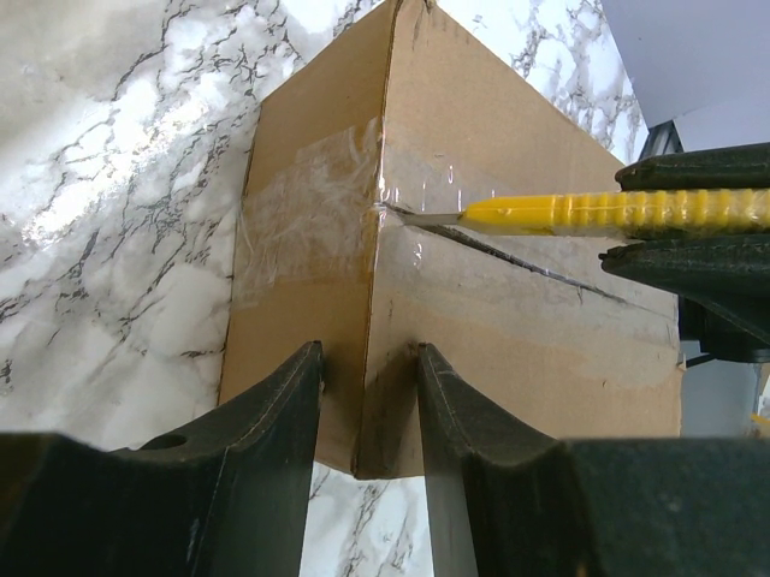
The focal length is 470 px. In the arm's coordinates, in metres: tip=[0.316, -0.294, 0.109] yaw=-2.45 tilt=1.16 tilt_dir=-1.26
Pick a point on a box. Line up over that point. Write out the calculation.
Box: pixel (404, 117)
Spot straight below the gripper: (368, 353)
Gap right in the image ≈ 0.004 m
Gap up in the image ≈ 0.077 m
Image right, in the arm's axes = (cos(yaw), sin(yaw)) = (cos(-2.45), sin(-2.45)) = (-0.770, -0.638)
Image up, in the arm's axes = (-sin(yaw), cos(yaw)) = (0.638, -0.770)
Move = gap right × image right + gap up × image up = 0.004 × (-0.770, -0.638) + 0.077 × (0.638, -0.770) = (0.046, -0.062) m
Goal = tip + move = (0.316, -0.294) + (0.046, -0.062) = (0.362, -0.356) m
Distance to move = √(0.046² + (-0.062)²) = 0.077 m
Lined up to begin with (within 0.02 m)? 0.077 ≥ 0.02, so no
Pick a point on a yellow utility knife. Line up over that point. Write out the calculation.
Yellow utility knife: pixel (726, 210)
Spot straight below the gripper: (368, 353)
Gap right in the image ≈ 0.022 m
Gap up in the image ≈ 0.028 m
Image right, in the arm's axes = (cos(yaw), sin(yaw)) = (cos(-2.45), sin(-2.45)) = (-0.770, -0.638)
Image up, in the arm's axes = (-sin(yaw), cos(yaw)) = (0.638, -0.770)
Move = gap right × image right + gap up × image up = 0.022 × (-0.770, -0.638) + 0.028 × (0.638, -0.770) = (0.001, -0.036) m
Goal = tip + move = (0.316, -0.294) + (0.001, -0.036) = (0.317, -0.330) m
Distance to move = √(0.001² + (-0.036)²) = 0.036 m
Lined up to begin with (within 0.02 m)? 0.036 ≥ 0.02, so no
